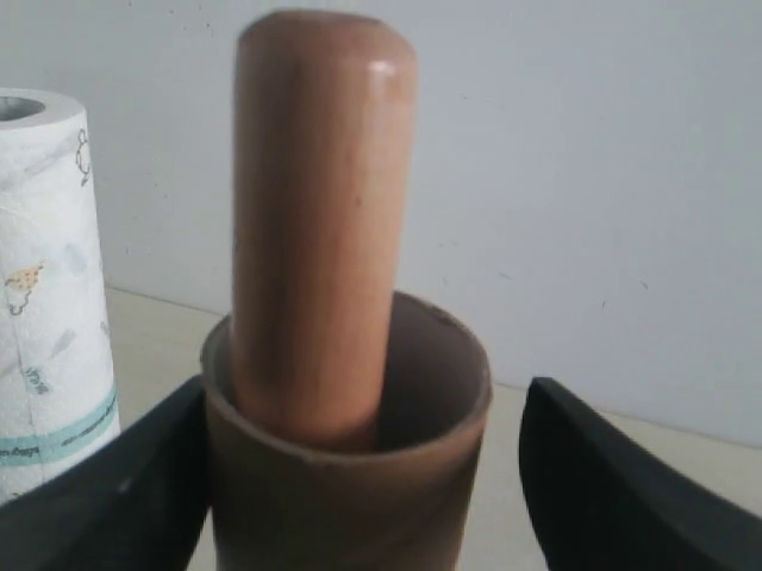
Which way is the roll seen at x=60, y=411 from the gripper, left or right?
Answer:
Left
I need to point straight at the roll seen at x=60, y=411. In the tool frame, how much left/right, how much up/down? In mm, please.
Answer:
169 mm left and 116 mm down
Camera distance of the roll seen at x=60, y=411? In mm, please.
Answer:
319 mm
